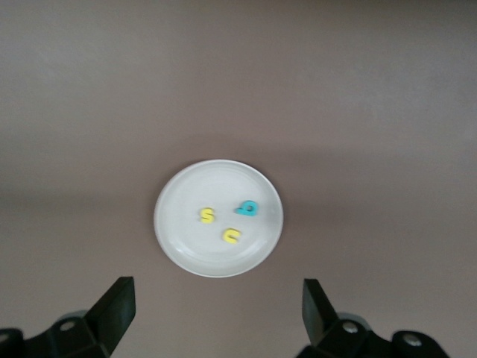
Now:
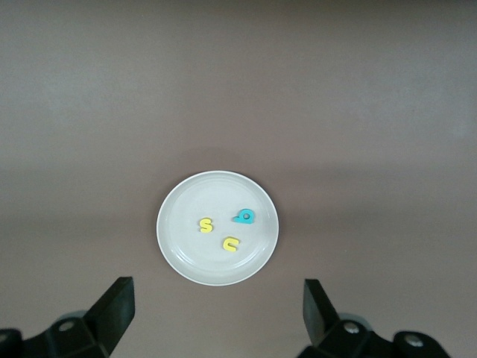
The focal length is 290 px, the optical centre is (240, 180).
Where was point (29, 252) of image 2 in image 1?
[14, 235]
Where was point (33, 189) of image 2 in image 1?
[19, 168]
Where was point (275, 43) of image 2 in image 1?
[293, 27]
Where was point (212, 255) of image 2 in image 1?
[211, 246]
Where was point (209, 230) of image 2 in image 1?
[210, 221]
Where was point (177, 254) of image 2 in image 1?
[176, 244]
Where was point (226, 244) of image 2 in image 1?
[227, 235]
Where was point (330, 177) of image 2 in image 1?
[337, 173]
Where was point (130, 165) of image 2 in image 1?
[129, 148]
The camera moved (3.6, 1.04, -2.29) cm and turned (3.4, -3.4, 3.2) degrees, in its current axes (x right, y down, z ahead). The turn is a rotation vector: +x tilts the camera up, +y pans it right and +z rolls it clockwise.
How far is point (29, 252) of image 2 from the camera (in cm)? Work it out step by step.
In image 1: (14, 235)
Lens distortion: small
Without the rotation = (14, 235) rotated by (-3.4, 3.4, -3.2) degrees = (41, 262)
Disparity in x = 41 − 29 = 12 px
Pixels from centre = 41 − 240 = -199 px
Depth = (focal length × move right − pixels from centre × move ahead) ÷ disparity = (290 × 3.6 − (-199) × (-2.29)) ÷ 12 = (1044 − 455.71) ÷ 12 = 588.29 ÷ 12 = 49.0 cm
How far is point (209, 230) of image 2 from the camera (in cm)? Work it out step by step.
In image 1: (210, 221)
Lens distortion: small
Without the rotation = (210, 221) rotated by (-3.4, 3.4, -3.2) degrees = (230, 240)
Disparity in x = 230 − 209 = 21 px
Pixels from centre = 230 − 240 = -10 px
Depth = (focal length × move right − pixels from centre × move ahead) ÷ disparity = (290 × 3.6 − (-10) × (-2.29)) ÷ 21 = (1044 − 22.9) ÷ 21 = 1021.1 ÷ 21 = 48.6 cm
